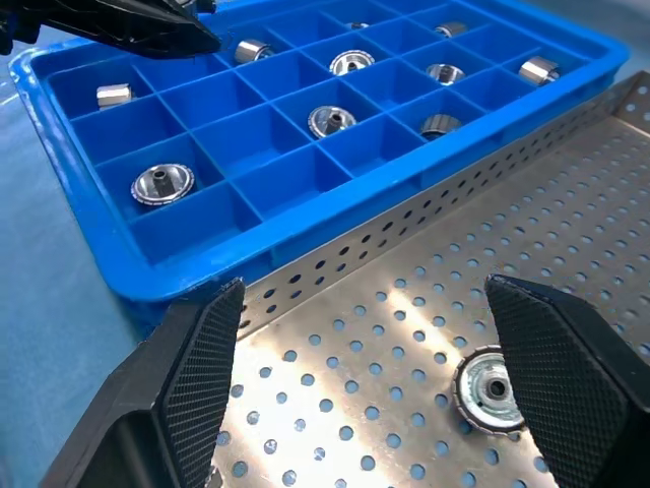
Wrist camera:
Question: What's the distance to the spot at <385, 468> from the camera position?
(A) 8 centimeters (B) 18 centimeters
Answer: B

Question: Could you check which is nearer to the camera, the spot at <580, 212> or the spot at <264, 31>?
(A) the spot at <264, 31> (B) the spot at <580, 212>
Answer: B

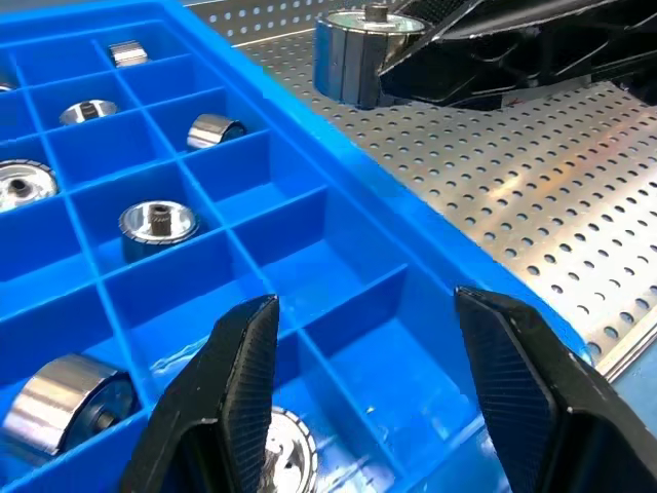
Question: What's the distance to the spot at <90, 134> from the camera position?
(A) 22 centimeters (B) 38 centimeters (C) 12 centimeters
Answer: A

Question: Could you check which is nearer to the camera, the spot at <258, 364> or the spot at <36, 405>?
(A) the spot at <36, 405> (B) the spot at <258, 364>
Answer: B

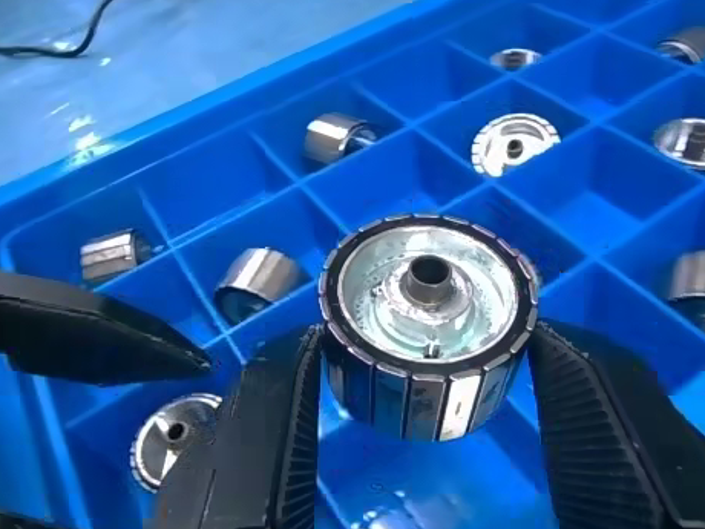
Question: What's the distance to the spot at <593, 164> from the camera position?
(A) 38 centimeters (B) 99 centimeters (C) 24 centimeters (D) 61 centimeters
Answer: C

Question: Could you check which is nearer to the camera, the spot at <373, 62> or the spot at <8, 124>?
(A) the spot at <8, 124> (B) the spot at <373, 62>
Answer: B

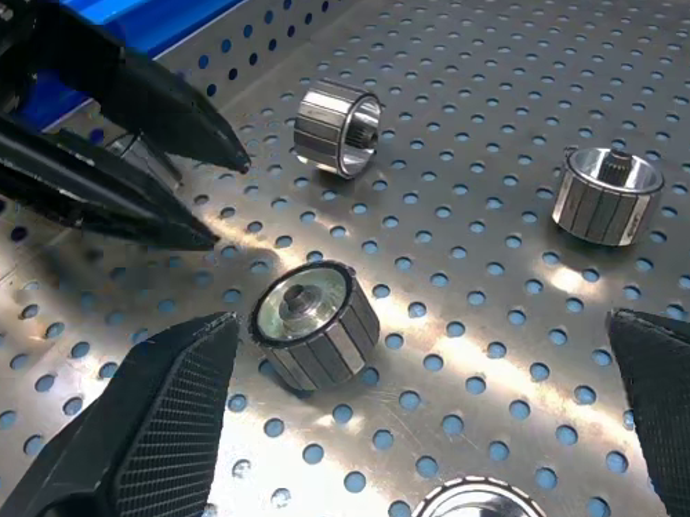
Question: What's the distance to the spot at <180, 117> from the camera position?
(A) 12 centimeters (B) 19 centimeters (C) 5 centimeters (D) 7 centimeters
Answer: B

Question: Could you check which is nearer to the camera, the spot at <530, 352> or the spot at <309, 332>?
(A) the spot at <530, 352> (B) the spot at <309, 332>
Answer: B

